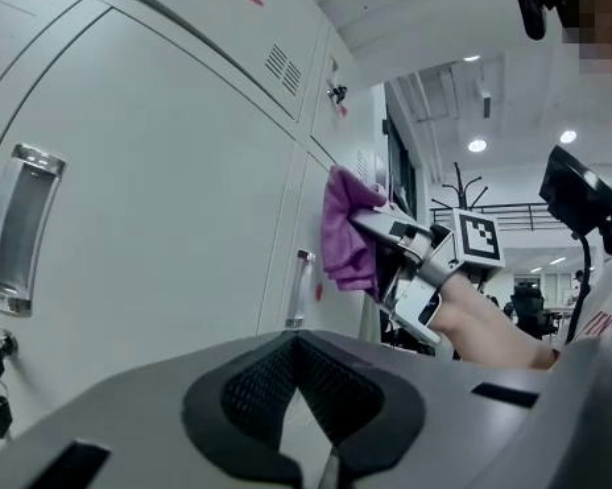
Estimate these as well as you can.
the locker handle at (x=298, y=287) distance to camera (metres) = 0.274
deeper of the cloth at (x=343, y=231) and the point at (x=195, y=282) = cloth at (x=343, y=231)
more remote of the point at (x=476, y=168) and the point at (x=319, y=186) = point at (x=476, y=168)
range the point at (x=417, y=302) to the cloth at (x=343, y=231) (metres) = 0.118
